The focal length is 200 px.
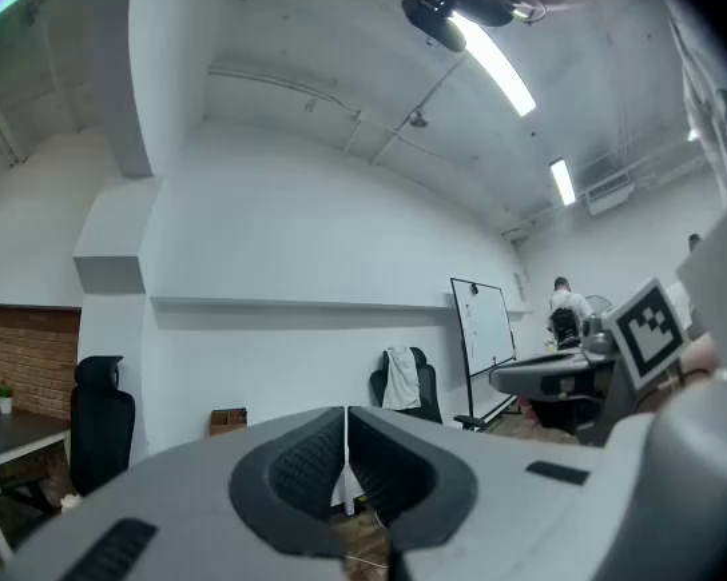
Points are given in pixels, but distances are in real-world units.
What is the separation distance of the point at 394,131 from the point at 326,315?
1.854 meters

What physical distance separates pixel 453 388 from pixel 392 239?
1.625m

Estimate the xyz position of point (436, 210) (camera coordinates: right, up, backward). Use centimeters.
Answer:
(94.3, 103.2, -247.8)

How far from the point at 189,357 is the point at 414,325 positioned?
1763 millimetres

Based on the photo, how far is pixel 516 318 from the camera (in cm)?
330.8

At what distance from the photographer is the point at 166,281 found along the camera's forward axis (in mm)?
772

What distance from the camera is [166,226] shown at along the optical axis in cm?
83.3

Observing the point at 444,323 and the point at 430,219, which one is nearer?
the point at 444,323

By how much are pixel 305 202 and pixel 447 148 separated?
171.8 cm

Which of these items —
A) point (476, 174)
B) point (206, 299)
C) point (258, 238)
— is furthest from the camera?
point (476, 174)

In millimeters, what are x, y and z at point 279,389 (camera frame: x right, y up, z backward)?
(-498, -600, -1068)

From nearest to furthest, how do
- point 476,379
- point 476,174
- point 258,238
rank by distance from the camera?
1. point 258,238
2. point 476,379
3. point 476,174

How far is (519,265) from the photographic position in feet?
13.426

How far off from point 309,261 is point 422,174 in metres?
1.959

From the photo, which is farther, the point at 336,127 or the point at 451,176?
the point at 451,176

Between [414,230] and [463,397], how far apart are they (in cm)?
187.4

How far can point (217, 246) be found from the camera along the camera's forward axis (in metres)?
0.978

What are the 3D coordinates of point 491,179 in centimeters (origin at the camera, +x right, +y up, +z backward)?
(177.6, 153.5, -241.0)

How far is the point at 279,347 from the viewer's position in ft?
3.785

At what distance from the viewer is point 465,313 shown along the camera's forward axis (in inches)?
75.37

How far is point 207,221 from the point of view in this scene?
38.77 inches

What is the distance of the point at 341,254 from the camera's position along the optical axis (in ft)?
4.690

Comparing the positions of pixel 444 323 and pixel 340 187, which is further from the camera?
pixel 444 323
